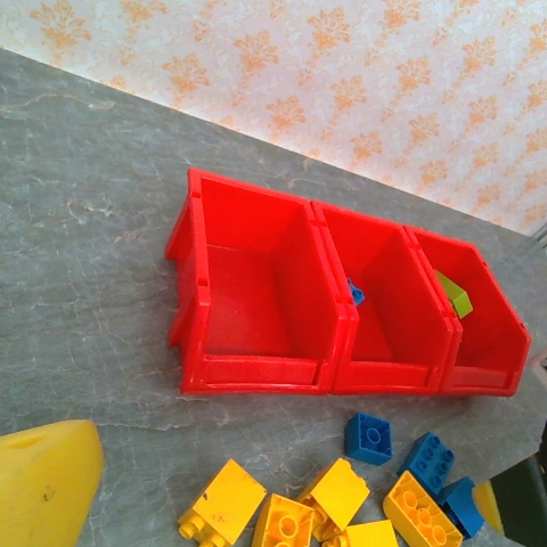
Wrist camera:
Question: If tape were laid horizontally from the left edge of the picture, which would it reach only using more tape, the blue brick located at (456, 500) or the blue lego located at (367, 432)?
Answer: the blue brick

Question: If the picture were gradually cropped from its right side, which of the blue lego located at (367, 432) or the blue brick located at (456, 500) would survive longer?
Answer: the blue lego

